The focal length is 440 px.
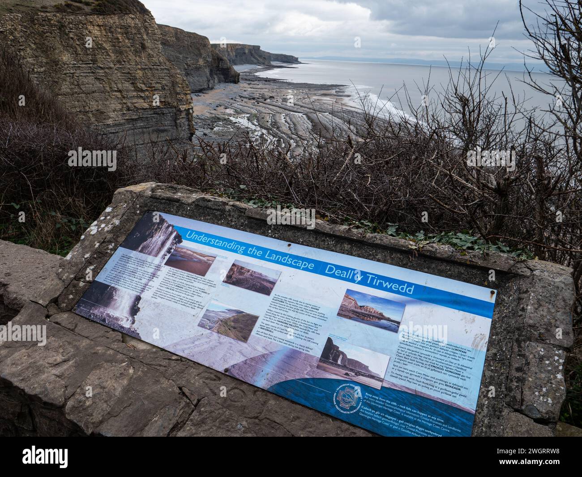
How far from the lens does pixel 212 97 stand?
132 ft

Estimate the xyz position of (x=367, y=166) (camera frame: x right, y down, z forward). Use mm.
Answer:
(897, -847, 5121)

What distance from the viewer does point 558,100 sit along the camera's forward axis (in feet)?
13.4

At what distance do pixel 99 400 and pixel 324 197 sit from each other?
2792mm

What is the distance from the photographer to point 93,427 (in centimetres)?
245

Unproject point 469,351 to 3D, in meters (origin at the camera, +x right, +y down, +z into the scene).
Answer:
(0.95, 0.60, 2.31)

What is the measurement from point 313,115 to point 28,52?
54.6 ft

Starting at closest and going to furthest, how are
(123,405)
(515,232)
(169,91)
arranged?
1. (123,405)
2. (515,232)
3. (169,91)

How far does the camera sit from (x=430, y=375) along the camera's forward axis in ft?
7.46

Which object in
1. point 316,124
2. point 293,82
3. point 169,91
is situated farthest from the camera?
point 293,82

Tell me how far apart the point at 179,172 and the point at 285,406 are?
4578 mm

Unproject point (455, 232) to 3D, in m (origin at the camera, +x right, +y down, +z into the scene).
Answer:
(1.41, -0.05, 3.73)

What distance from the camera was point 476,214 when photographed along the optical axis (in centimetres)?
417

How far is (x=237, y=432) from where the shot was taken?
2324mm

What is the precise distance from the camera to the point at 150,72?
54.8 feet

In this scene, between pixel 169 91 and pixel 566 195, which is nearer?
pixel 566 195

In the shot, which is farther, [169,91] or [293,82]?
[293,82]

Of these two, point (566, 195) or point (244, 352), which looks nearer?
point (244, 352)

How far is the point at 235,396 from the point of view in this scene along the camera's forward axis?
2504 millimetres

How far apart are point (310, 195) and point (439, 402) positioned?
2739 mm

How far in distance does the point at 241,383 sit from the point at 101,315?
4.05 ft

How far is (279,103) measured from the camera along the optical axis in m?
33.2

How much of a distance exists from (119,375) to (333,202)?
2.47m
